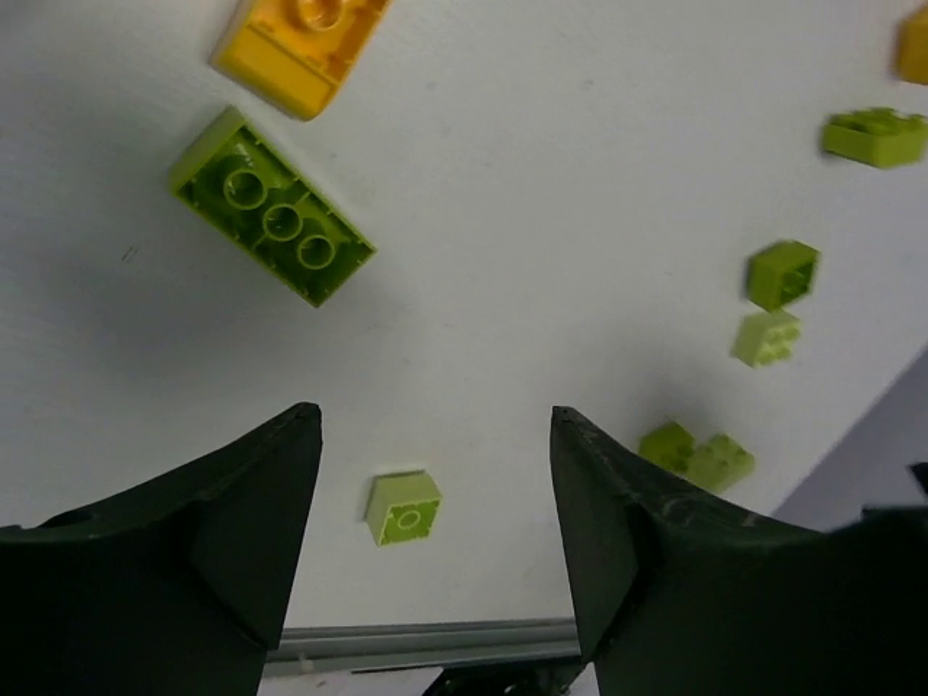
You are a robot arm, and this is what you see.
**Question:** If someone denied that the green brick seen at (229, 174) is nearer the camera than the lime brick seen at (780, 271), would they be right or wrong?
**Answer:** wrong

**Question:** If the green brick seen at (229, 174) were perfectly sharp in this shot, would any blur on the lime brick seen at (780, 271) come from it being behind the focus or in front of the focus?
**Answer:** behind the focus

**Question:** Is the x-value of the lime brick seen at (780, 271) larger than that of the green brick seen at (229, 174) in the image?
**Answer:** yes

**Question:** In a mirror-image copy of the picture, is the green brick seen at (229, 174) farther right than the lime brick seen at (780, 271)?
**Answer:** yes

